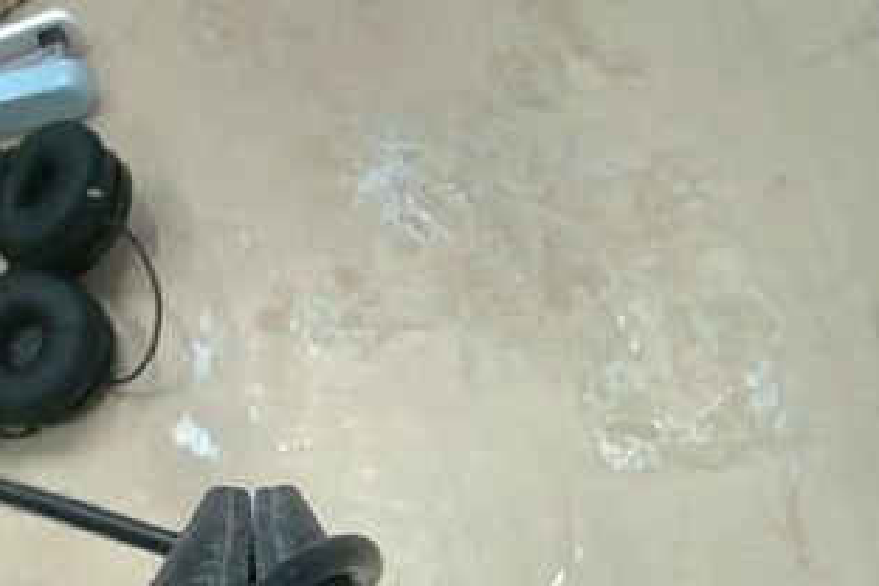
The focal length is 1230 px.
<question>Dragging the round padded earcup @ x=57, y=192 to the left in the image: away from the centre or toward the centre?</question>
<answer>away from the centre</answer>
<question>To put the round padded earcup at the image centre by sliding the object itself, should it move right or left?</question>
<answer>right</answer>
